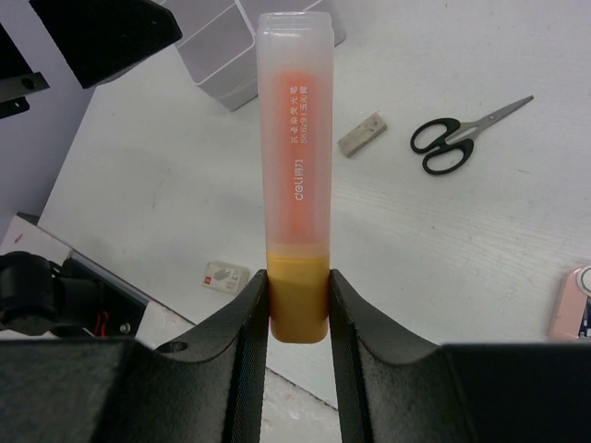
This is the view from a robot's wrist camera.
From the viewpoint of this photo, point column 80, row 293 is 47.5 cm away.
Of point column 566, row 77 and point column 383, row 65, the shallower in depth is point column 566, row 77.
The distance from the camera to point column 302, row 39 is 10.3 cm.
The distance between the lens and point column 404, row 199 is 37.0 cm.
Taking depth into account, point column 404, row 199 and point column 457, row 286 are 9.9 cm apart.
